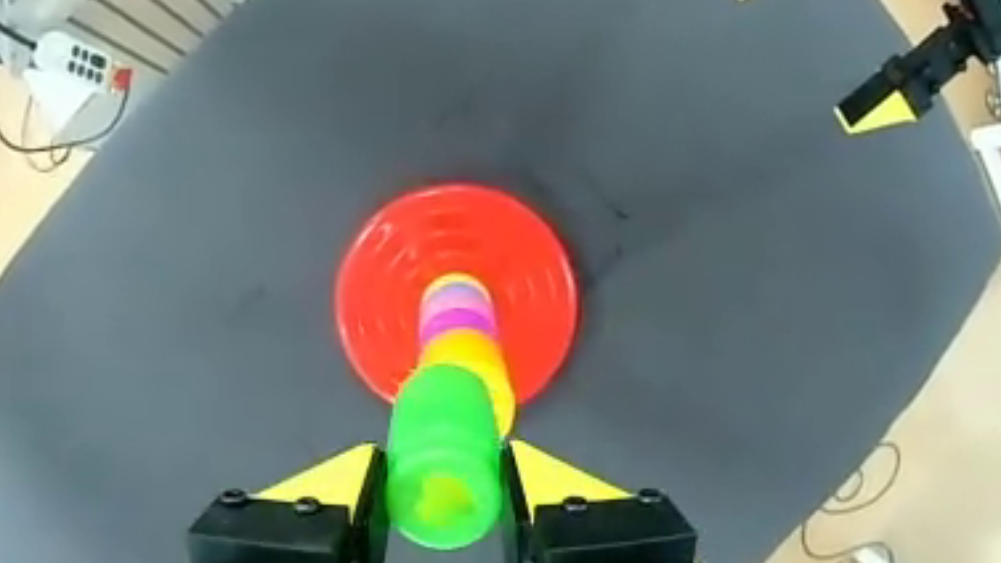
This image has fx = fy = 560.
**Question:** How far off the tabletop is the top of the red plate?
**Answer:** It reaches 2.4 cm.

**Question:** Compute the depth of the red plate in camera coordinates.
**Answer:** About 38.3 cm from the camera.

